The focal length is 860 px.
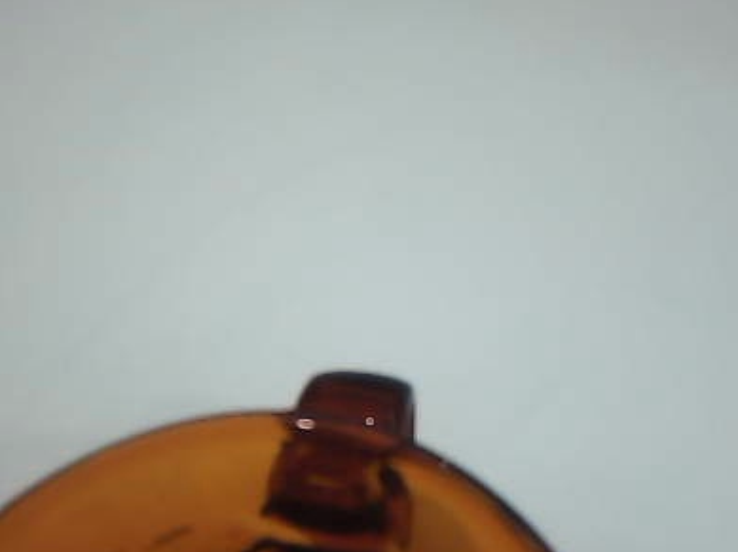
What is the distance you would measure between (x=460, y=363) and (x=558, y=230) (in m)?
0.037

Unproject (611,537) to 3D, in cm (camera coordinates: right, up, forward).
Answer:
(3.7, -4.0, 13.3)

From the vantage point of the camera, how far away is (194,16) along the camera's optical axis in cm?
22.3

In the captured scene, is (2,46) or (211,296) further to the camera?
(2,46)

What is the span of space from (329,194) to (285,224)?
1.2cm

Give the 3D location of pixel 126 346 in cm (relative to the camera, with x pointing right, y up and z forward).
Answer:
(-4.5, -1.3, 16.1)

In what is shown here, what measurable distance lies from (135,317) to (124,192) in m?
0.034

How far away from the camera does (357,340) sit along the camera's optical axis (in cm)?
15.8

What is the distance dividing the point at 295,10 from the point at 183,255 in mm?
83

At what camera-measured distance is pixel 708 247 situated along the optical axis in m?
0.167

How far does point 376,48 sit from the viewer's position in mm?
211

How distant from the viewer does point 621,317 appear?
0.519ft

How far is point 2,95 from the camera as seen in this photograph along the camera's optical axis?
20.8cm

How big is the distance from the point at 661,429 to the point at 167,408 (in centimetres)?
8.4

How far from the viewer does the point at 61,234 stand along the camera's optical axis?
0.587 feet

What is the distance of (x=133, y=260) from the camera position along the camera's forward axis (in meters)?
0.173

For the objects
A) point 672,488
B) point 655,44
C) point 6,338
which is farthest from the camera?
point 655,44

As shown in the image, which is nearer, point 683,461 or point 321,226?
point 683,461

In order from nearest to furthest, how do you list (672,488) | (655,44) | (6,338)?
(672,488) → (6,338) → (655,44)

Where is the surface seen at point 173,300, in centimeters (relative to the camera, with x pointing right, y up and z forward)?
(-3.8, -0.5, 16.7)

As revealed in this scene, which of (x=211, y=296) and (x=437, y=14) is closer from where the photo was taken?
(x=211, y=296)

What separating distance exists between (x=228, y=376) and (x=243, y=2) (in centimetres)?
11.4

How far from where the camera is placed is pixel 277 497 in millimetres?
90
